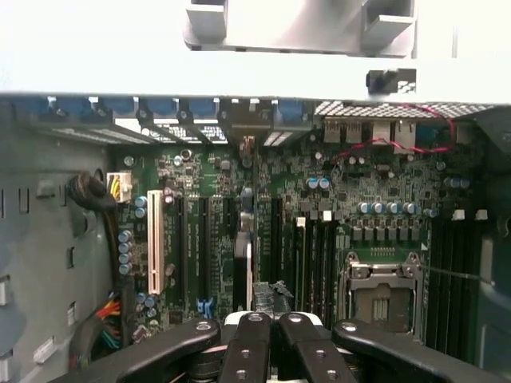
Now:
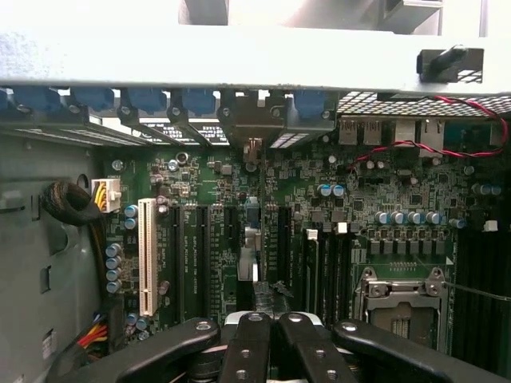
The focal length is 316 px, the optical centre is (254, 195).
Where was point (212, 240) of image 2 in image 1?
[212, 228]
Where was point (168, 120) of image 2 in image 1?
[176, 121]
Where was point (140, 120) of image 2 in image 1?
[154, 121]
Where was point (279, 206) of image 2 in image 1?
[272, 197]
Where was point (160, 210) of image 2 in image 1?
[167, 200]
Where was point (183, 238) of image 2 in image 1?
[186, 226]
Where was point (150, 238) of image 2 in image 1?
[158, 226]
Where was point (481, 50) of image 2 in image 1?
[414, 70]
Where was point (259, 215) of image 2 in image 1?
[253, 202]
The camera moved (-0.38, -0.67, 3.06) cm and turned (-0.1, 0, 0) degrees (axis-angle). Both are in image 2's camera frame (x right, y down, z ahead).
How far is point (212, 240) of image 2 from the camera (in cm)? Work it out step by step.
Match in image 1: (212, 228)
Lens distortion: small
With the camera's turn undone = (212, 228) rotated by (0.1, 0, 0) degrees = (212, 227)
Shift in y = 227 - 240 = -13 px
Pixels from centre = 227 - 195 = 32 px
Depth = (focal length * move down - pixels from centre * move ahead) / shift = (316 * (-0.67) - 32 * 3.06) / (-13) = (-211.72 - 97.92) / (-13) = -309.64 / (-13) = 23.8 cm
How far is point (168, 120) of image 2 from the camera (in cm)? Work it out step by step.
Match in image 1: (176, 121)
Lens distortion: small
With the camera's turn undone = (176, 121) rotated by (0.1, 0, 0) degrees = (176, 120)
Shift in x = 176 - 168 = 8 px, too small to triangulate
Depth ≈ 13.4 cm
